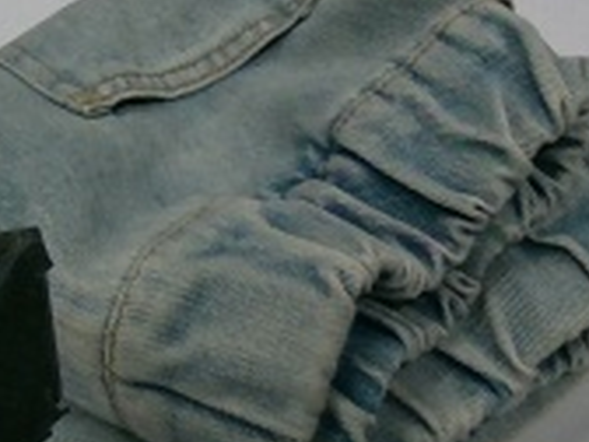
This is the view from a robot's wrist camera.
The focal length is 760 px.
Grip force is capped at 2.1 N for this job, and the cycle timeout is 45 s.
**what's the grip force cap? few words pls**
2.1 N

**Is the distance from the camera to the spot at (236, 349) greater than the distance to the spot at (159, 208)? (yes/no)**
no

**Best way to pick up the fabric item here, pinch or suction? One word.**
Pinch

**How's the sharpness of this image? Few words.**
Soft and slightly blurry

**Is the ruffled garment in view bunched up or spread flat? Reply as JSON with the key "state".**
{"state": "bunched up"}

